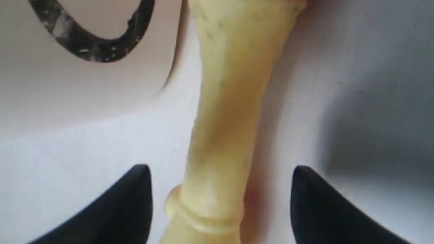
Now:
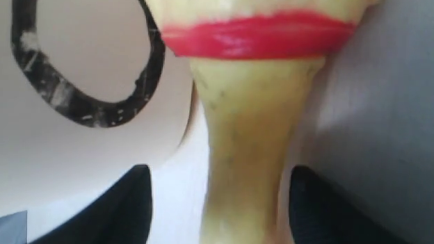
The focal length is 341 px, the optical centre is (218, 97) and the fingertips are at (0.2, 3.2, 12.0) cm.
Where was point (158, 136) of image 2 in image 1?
[146, 77]
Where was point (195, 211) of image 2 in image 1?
[177, 147]
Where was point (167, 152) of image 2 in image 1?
[151, 94]
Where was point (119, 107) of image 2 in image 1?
[112, 44]
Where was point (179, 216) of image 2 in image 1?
[160, 153]
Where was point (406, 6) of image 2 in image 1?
out of view
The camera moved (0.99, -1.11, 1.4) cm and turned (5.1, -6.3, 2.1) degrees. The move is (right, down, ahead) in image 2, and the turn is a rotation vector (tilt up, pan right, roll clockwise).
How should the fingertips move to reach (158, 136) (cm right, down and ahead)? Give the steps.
Same point in image 1: (146, 77)
Lens distortion: small
With the camera's turn undone = (146, 77) rotated by (-5.1, 6.3, -2.1) degrees = (184, 109)
Disparity in y = 109 − 136 = -27 px
Pixels from centre = 109 − 97 = 12 px
Depth = (focal length × move down − pixels from centre × move ahead) ÷ disparity = (341 × (-1.11) − 12 × 1.4) ÷ (-27) = (-378.51 − 16.8) ÷ (-27) = -395.31 ÷ (-27) = 14.6 cm
Right of the camera = (x − centre x) × depth ÷ focal length = (158 − 218) × 14.6 ÷ 341 = -2.6 cm
Down from the camera = (y − centre y) × depth ÷ focal length = (136 − 97) × 14.6 ÷ 341 = 1.7 cm
Offset = (right, down, depth) − fingertips = (-2.6, 1.7, 14.6) − (0.2, 3.2, 12.0) = (-2.8, -1.5, 2.6) cm
Would the fingertips close on that exact spot? no
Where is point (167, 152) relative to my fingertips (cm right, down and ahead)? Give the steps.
Same point in image 1: (151, 94)
Lens distortion: small
With the camera's turn undone = (151, 94) rotated by (-5.1, 6.3, -2.1) degrees = (190, 126)
Disparity in y = 126 − 152 = -26 px
Pixels from centre = 126 − 97 = 29 px
Depth = (focal length × move down − pixels from centre × move ahead) ÷ disparity = (341 × (-1.11) − 29 × 1.4) ÷ (-26) = (-378.51 − 40.6) ÷ (-26) = -419.11 ÷ (-26) = 16.1 cm
Right of the camera = (x − centre x) × depth ÷ focal length = (167 − 218) × 16.1 ÷ 341 = -2.4 cm
Down from the camera = (y − centre y) × depth ÷ focal length = (152 − 97) × 16.1 ÷ 341 = 2.6 cm
Offset = (right, down, depth) − fingertips = (-2.4, 2.6, 16.1) − (0.2, 3.2, 12.0) = (-2.6, -0.6, 4.1) cm
Would the fingertips close on that exact spot? no
